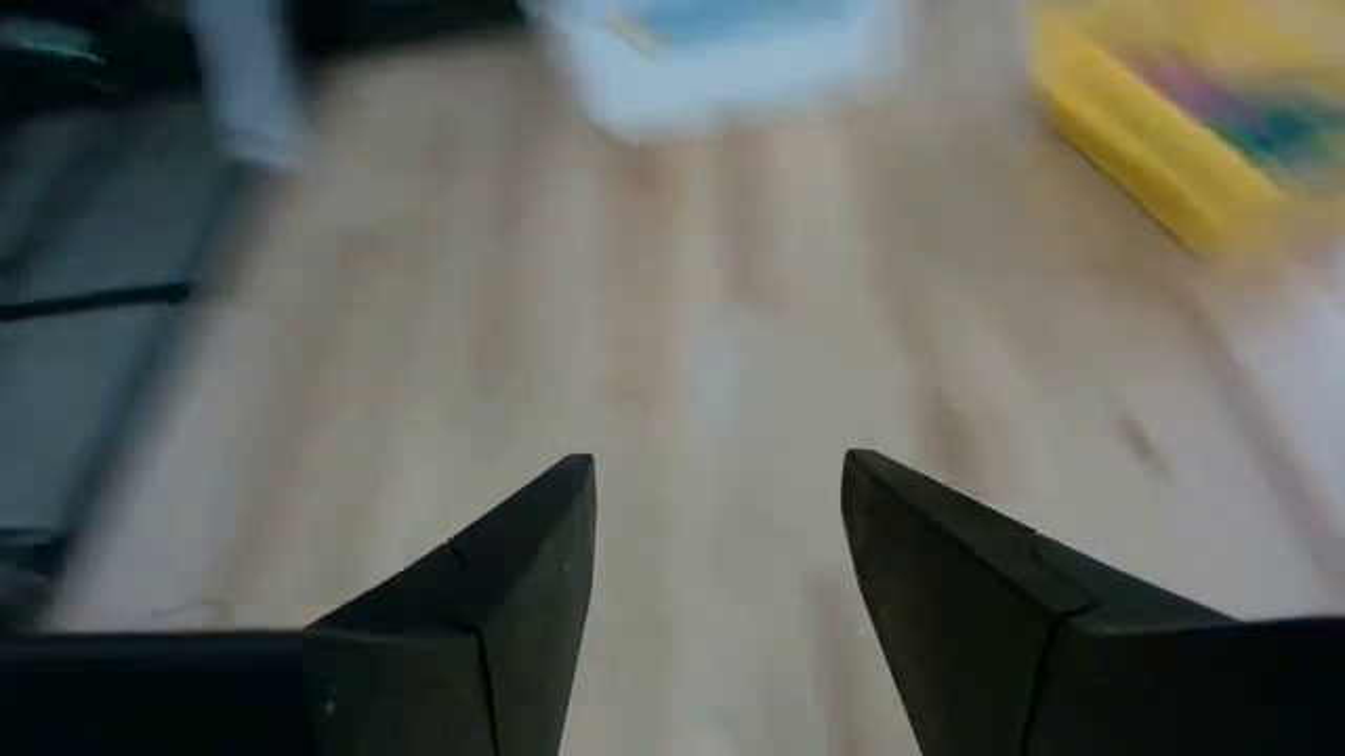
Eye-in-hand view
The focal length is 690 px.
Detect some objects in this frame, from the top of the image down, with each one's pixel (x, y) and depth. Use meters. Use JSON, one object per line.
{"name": "white plastic container", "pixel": [652, 68], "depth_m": 0.378}
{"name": "yellow plastic bin", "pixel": [1224, 118], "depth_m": 0.274}

